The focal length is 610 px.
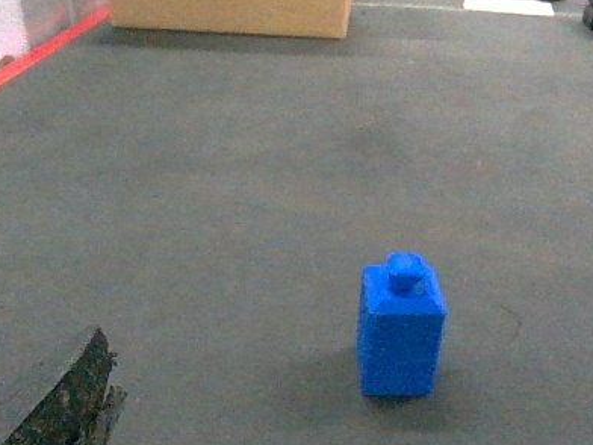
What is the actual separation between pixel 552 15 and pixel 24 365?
1398mm

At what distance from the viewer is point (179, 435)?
0.363 m

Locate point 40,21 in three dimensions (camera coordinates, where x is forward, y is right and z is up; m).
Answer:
(1.107, -0.457, 0.359)

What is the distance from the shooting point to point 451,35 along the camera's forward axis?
1223 mm

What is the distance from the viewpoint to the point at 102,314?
457mm

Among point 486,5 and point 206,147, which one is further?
point 486,5

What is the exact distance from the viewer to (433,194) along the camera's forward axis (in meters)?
0.626

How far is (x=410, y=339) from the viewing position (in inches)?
14.17

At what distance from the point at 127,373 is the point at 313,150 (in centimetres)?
38.5

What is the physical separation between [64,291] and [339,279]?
21.4 cm

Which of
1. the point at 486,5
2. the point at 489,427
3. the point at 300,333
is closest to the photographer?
the point at 489,427

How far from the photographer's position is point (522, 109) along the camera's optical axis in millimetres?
856

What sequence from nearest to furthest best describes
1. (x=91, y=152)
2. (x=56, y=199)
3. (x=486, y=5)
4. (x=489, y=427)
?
(x=489, y=427)
(x=56, y=199)
(x=91, y=152)
(x=486, y=5)

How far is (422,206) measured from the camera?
0.602m

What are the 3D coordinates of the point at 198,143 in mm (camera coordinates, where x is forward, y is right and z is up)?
(732, -115, 94)

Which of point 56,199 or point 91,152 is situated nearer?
point 56,199

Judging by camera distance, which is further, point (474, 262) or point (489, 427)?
point (474, 262)

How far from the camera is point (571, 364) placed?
410 millimetres

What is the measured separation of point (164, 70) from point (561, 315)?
0.734 metres

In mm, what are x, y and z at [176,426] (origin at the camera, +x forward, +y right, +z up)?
(368, -72, -122)

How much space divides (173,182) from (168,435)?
32.9 centimetres

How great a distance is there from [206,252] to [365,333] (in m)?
0.200

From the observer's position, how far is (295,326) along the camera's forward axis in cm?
44.4
